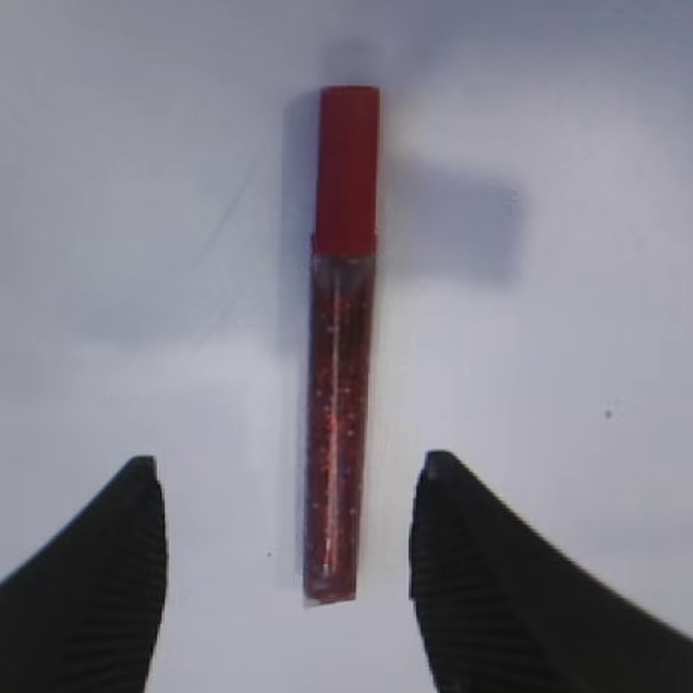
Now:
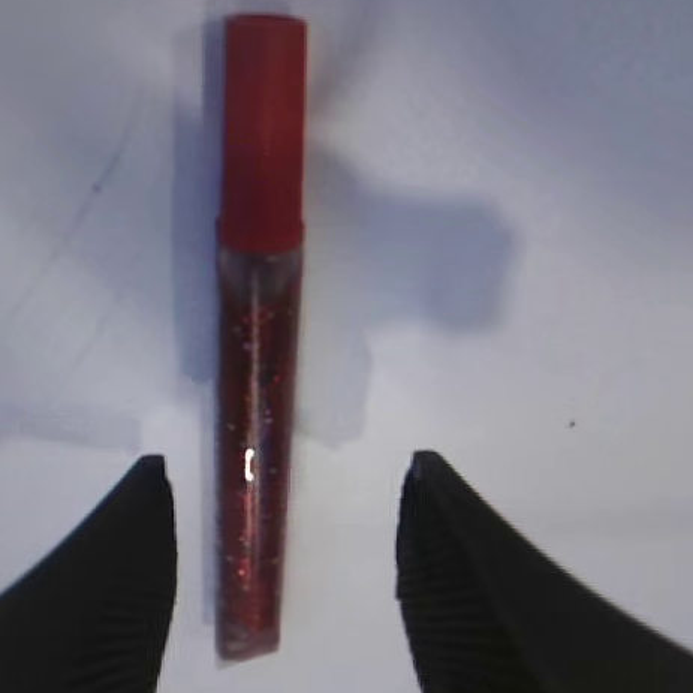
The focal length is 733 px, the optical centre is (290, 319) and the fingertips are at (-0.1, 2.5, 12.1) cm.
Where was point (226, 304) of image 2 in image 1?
[316, 297]
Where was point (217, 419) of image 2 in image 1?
[308, 388]
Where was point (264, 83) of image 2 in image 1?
[345, 132]
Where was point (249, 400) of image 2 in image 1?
[331, 371]
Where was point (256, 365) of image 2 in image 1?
[337, 344]
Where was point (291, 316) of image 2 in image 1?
[364, 308]
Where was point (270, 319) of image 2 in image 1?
[347, 308]
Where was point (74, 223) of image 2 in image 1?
[208, 238]
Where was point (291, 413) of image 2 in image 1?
[366, 386]
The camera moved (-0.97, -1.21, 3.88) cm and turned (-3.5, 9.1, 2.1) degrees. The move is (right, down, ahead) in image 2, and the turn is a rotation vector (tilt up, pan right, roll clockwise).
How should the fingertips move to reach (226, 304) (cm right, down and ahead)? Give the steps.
In image 1: (316, 297)
Lens distortion: small
Corrected for the turn = (316, 297) rotated by (3.5, -9.1, -2.1) degrees = (197, 253)
Disparity in y = 253 - 304 = -51 px
Pixels from centre = 253 - 319 = -66 px
Depth = (focal length · move down - pixels from centre · move ahead) / disparity = (733 · (-1.21) - (-66) · 3.88) / (-51) = (-886.93 - (-256.08)) / (-51) = -630.85 / (-51) = 12.4 cm
Right of the camera = (x - centre x) · depth / focal length = (226 - 290) · 12.4 / 733 = -1.1 cm
Down from the camera = (y - centre y) · depth / focal length = (304 - 319) · 12.4 / 733 = -0.3 cm
From the fingertips = (right, down, depth) - fingertips = (-1.1, -0.3, 12.4) - (-0.1, 2.5, 12.1) = (-1.0, -2.8, 0.3) cm
Is that point where the fingertips would close? no
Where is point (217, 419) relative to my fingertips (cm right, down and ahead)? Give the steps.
In image 1: (308, 388)
Lens distortion: small
Corrected for the turn = (308, 388) rotated by (3.5, -9.1, -2.1) degrees = (193, 345)
Disparity in y = 345 - 419 = -74 px
Pixels from centre = 345 - 319 = 26 px
Depth = (focal length · move down - pixels from centre · move ahead) / disparity = (733 · (-1.21) - 26 · 3.88) / (-74) = (-886.93 - 100.88) / (-74) = -987.81 / (-74) = 13.3 cm
Right of the camera = (x - centre x) · depth / focal length = (217 - 290) · 13.3 / 733 = -1.3 cm
Down from the camera = (y - centre y) · depth / focal length = (419 - 319) · 13.3 / 733 = 1.8 cm
From the fingertips = (right, down, depth) - fingertips = (-1.3, 1.8, 13.3) - (-0.1, 2.5, 12.1) = (-1.2, -0.7, 1.2) cm
Is that point where the fingertips would close? no
